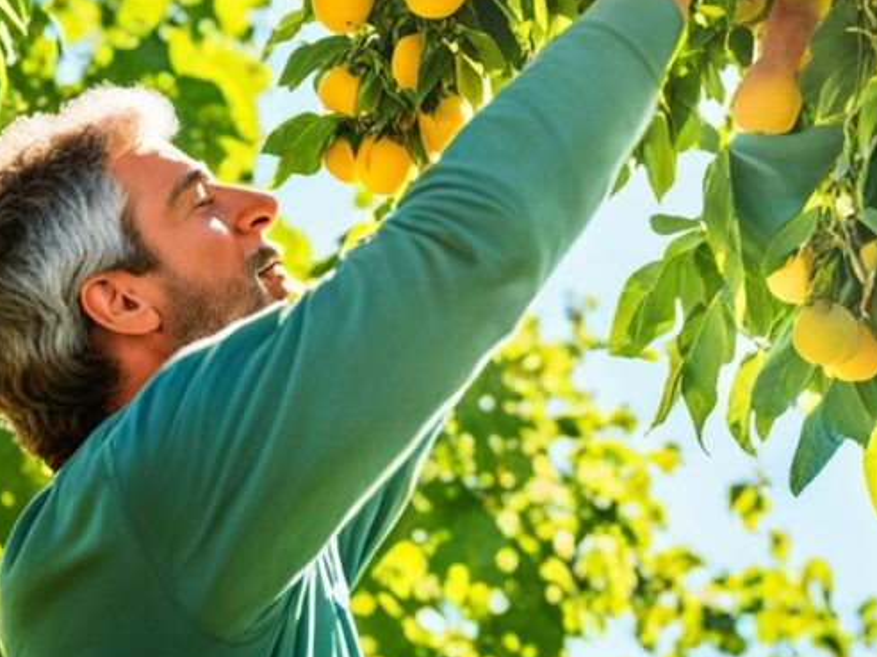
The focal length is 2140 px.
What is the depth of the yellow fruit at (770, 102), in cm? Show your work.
Endpoints: (731, 103), (801, 103)
Actual span ≈ 7.5 cm
Span in pixels = 801 − 731 = 70 px
Distance from the camera = focal length × actual span / span in pixels = 2140 × 7.5 / 70 = 229.3 cm
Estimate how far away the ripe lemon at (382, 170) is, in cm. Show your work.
Endpoints: (385, 137), (385, 196)
Actual span ≈ 7.0 cm
Span in pixels = 196 − 137 = 59 px
Distance from the camera = focal length × actual span / span in pixels = 2140 × 7.0 / 59 = 253.9 cm
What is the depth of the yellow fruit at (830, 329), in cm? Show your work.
Endpoints: (790, 333), (861, 333)
Actual span ≈ 7.4 cm
Span in pixels = 861 − 790 = 71 px
Distance from the camera = focal length × actual span / span in pixels = 2140 × 7.4 / 71 = 223.0 cm
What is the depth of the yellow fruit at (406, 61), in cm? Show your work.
Endpoints: (411, 33), (404, 89)
Actual span ≈ 6.3 cm
Span in pixels = √((411 − 404)² + (89 − 33)²) = 56 px
Distance from the camera = focal length × actual span / span in pixels = 2140 × 6.3 / 56 = 240.8 cm
